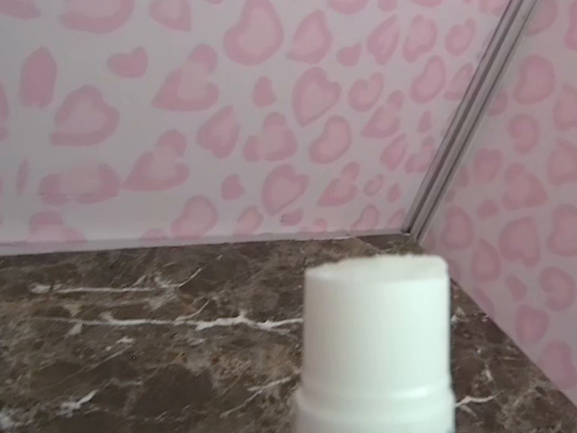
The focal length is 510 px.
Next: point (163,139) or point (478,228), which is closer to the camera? Point (163,139) is the nearer one.
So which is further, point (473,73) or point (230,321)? Point (473,73), by depth.
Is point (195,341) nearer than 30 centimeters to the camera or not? no
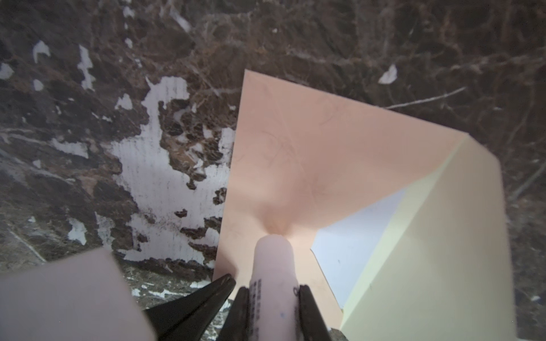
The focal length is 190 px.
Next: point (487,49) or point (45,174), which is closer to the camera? Point (487,49) is the nearer one.
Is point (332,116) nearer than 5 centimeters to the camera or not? no
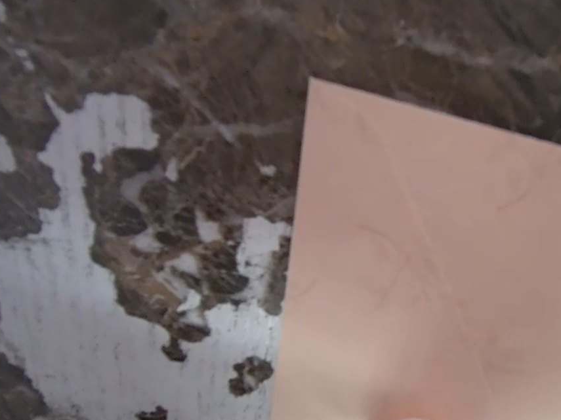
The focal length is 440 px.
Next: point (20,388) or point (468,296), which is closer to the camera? Point (468,296) is the nearer one.
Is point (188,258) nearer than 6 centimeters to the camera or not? no
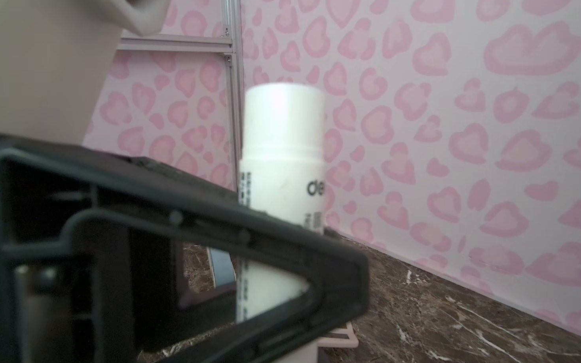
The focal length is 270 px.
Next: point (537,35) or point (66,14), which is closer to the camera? Point (66,14) is the nearer one.
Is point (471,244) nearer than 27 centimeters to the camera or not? no
